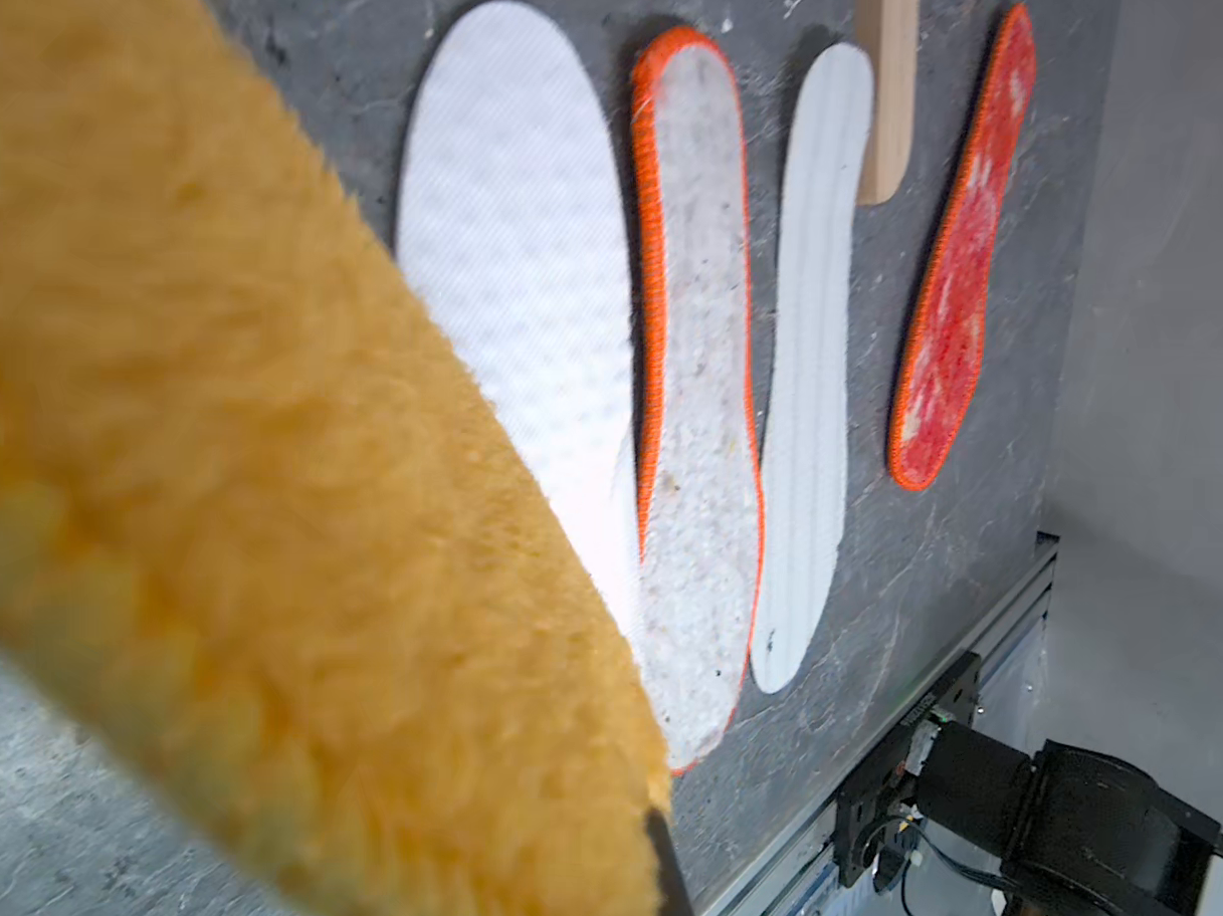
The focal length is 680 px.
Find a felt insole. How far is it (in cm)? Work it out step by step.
Location: (805, 448)
Edges: (789, 681), (833, 46)
Span in pixels = sqrt((833 - 789)^2 + (681 - 46)^2) = 637 px
Actual span: about 24.9 cm
Distance = focal length * actual span / span in pixels = 680 * 24.9 / 637 = 26.6 cm
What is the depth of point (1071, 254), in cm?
51.9
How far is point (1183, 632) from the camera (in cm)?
60.1
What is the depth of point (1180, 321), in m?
0.56
